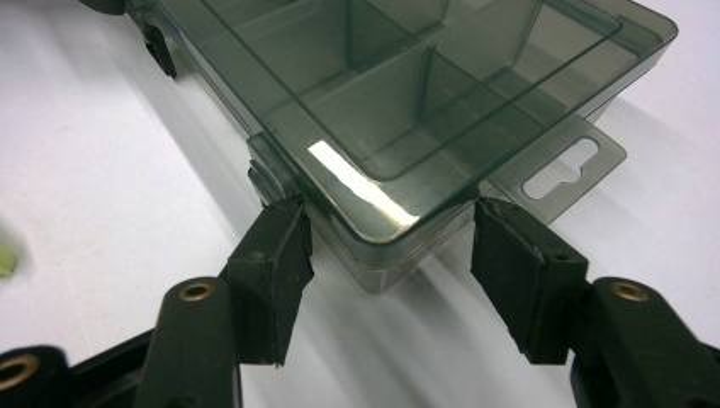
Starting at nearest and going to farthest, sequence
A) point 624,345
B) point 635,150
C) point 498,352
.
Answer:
point 624,345
point 498,352
point 635,150

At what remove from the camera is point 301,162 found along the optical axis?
97 mm

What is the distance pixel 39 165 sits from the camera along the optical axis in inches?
6.06

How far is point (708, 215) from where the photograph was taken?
138mm

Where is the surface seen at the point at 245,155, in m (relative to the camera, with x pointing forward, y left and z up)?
(0.155, 0.048, 0.020)

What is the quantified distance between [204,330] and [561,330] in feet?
0.21

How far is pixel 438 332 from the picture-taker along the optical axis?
4.63 inches

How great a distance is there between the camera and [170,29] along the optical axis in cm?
14.1

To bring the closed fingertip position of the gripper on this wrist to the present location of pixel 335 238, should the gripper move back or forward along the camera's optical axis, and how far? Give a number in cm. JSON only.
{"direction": "back", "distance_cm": 2.3}

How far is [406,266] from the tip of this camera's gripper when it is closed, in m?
0.02

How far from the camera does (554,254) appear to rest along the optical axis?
67 mm

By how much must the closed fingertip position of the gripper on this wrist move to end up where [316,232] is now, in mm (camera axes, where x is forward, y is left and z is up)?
(19, 24, -4)

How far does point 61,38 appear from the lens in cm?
19.9

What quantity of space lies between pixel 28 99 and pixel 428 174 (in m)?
0.20

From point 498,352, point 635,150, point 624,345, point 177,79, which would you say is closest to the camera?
point 624,345

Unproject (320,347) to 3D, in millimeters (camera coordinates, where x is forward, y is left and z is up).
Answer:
(116, 12, -45)

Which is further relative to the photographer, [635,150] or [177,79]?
[177,79]

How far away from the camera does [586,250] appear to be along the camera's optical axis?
13.1cm

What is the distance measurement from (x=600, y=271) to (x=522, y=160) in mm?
57

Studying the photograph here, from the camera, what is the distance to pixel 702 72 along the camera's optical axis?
0.584 ft

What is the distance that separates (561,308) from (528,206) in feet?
0.12

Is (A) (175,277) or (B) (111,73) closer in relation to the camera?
(A) (175,277)

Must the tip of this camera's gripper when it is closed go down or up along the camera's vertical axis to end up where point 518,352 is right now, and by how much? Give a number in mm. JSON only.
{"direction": "down", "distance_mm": 40}

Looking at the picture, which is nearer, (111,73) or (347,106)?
(347,106)

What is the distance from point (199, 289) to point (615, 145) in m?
0.12

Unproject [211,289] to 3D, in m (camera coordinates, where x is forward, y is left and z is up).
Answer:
(0.063, 0.025, -0.015)

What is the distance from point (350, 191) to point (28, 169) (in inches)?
5.89
